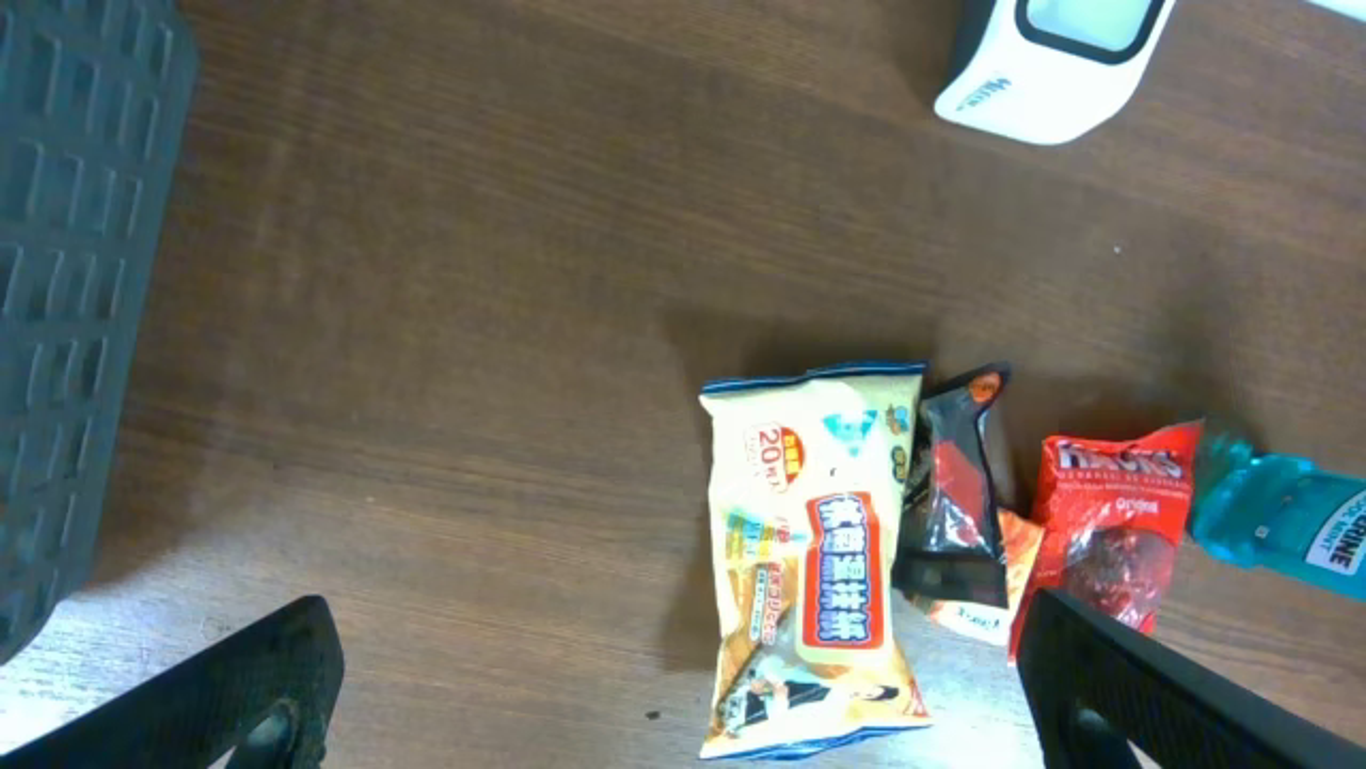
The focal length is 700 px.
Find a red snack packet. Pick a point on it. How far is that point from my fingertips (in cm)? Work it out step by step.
Where the fingertips would meet: pixel (679, 632), depth ≈ 9.5 cm
Red snack packet: pixel (1113, 505), depth ≈ 40.0 cm
Forward = object depth - fingertip depth = 40.0 - 9.5 = 30.5 cm
Right of the fingertips ≈ 24.9 cm
Down from the fingertips ≈ 3.5 cm
Total distance = sqrt(forward^2 + right^2 + down^2) = sqrt(30.5^2 + 24.9^2 + 3.5^2) = 39.5 cm
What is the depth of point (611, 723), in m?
0.408
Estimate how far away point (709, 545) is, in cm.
40.8
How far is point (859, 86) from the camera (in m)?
0.398
